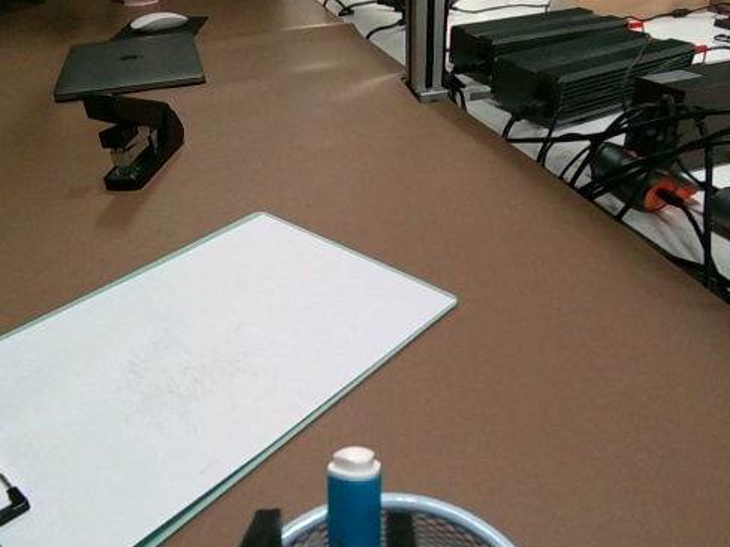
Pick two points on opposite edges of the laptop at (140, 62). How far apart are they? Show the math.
Physical span ≈ 21.1 cm
Edge pixels: (60, 74), (198, 55)
Span in the image = √((198 − 60)² + (74 − 55)²) = 139 px
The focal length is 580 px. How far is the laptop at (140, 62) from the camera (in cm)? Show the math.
Distance = focal length × physical span / span in the image = 580 × 21.1 / 139 = 88.0 cm
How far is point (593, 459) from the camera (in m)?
0.302
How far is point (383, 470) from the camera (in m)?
0.301
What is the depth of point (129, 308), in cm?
41.6
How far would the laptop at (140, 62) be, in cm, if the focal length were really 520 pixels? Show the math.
Distance = focal length × physical span / span in the image = 520 × 21.1 / 139 = 78.9 cm
